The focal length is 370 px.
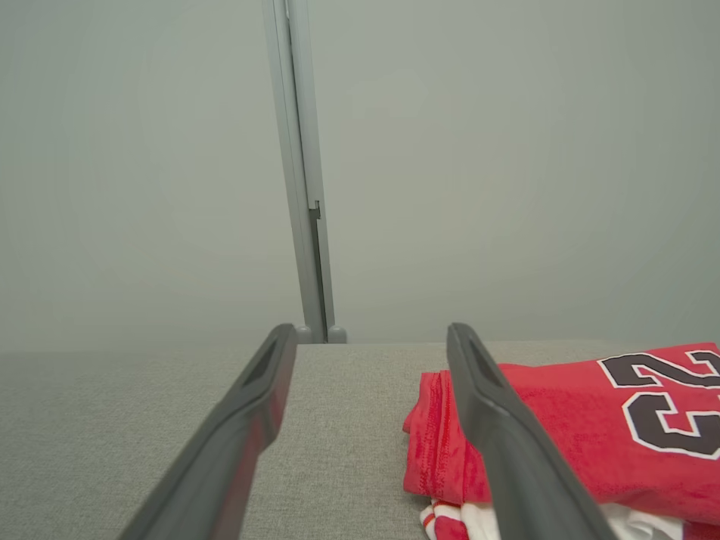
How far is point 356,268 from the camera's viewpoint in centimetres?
74.9

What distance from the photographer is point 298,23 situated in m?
0.637

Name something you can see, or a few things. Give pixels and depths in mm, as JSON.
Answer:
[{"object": "garment", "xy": [600, 443], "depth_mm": 204}]

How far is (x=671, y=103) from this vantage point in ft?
2.004

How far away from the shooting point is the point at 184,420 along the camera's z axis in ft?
1.046

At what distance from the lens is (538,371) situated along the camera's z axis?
0.895ft

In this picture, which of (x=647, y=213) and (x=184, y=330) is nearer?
(x=647, y=213)

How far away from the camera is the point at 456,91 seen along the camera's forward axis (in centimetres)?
64.1

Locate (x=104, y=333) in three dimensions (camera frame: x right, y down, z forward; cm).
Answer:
(-58.3, 14.6, 84.2)

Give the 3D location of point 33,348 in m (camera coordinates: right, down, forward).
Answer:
(-0.781, 0.186, 0.870)

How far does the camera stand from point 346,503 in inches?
9.00

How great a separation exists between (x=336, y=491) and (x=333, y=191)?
1.820 ft

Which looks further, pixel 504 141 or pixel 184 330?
pixel 184 330

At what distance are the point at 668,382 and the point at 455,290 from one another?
1.688ft

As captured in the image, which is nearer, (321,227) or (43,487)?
(43,487)

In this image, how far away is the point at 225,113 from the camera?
686 mm

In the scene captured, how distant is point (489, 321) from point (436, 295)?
0.125 metres

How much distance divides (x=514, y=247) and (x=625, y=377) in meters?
0.491
